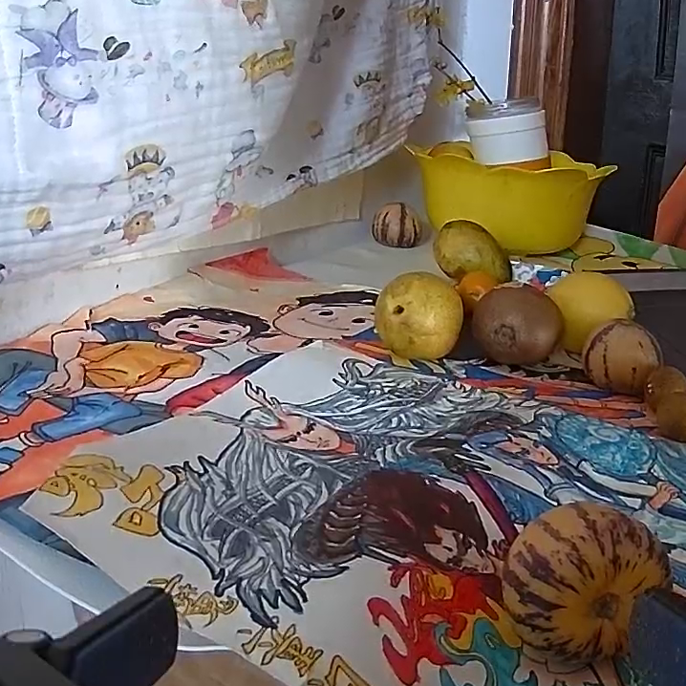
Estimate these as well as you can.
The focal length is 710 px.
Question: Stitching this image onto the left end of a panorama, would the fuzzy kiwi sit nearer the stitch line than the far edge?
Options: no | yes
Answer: yes

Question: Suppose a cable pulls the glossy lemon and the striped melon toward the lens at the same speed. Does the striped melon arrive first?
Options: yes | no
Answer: yes

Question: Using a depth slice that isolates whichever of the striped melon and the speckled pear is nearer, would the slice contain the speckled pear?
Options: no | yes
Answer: no

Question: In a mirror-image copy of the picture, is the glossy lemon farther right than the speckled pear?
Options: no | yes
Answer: no

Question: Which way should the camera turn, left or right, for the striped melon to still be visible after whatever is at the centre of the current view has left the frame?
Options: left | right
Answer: right

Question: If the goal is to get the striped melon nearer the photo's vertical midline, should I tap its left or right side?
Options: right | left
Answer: right

